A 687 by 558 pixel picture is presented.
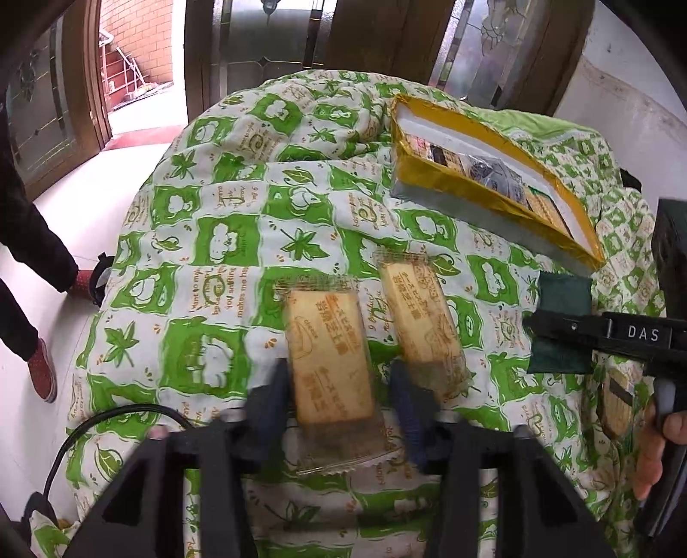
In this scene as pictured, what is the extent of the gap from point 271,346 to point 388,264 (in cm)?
8.5

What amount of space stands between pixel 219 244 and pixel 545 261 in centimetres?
29.8

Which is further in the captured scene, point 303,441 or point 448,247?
point 448,247

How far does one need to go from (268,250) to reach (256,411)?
92mm

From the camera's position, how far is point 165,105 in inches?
52.45

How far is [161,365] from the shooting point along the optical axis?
0.328 feet

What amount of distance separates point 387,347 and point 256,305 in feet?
0.229

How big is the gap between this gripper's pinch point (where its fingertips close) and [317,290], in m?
0.039

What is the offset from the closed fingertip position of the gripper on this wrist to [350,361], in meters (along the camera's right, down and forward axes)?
(0.005, -0.006, -0.018)

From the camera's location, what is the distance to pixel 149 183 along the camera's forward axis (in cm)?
15.6

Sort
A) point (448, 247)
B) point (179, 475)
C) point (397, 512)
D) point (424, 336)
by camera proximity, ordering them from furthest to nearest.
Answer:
point (448, 247) → point (424, 336) → point (397, 512) → point (179, 475)

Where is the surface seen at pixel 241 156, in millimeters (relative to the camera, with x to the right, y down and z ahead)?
(-79, -113, 180)

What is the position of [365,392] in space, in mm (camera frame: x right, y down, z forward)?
(11, 41, 107)

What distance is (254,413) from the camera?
0.079 meters

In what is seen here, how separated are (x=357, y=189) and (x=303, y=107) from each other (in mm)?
110

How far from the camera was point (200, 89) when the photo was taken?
2.618 ft

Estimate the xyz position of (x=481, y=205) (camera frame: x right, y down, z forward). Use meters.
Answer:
(0.117, -0.075, 0.186)

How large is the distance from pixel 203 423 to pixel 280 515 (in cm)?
5.3

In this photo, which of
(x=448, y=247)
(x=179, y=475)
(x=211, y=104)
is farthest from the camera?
(x=211, y=104)

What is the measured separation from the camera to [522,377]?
0.457 ft

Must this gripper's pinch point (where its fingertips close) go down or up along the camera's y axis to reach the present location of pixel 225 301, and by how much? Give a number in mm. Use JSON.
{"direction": "up", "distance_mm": 32}

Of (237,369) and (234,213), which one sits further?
(234,213)

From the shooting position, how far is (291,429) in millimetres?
100

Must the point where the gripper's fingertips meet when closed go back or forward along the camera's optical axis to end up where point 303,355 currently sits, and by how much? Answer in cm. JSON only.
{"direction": "back", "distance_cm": 2.0}

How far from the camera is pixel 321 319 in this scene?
121mm

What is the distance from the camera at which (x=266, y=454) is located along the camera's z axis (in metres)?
0.064
